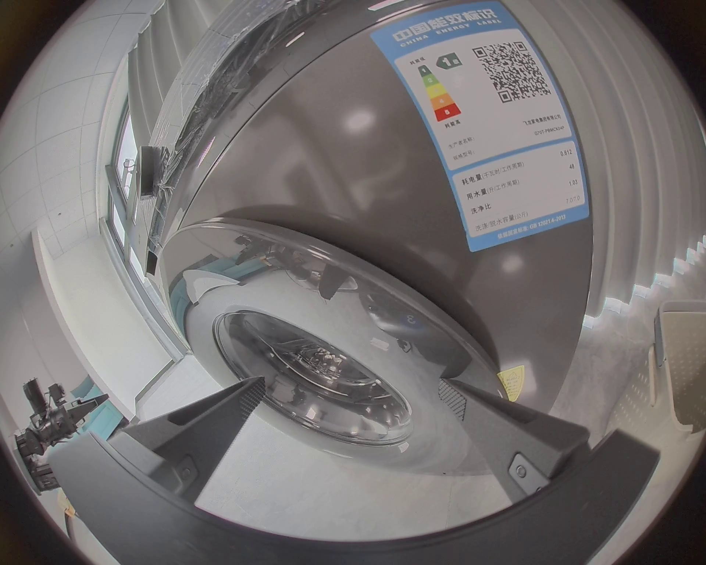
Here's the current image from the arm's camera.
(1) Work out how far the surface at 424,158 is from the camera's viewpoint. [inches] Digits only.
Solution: 2.7
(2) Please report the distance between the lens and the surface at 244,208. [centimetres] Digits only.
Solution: 10.7
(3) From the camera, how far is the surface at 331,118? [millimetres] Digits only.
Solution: 70
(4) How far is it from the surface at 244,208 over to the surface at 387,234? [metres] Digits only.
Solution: 0.090
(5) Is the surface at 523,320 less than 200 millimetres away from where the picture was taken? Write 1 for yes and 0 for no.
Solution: 1
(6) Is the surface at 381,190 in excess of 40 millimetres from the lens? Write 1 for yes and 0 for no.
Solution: 1
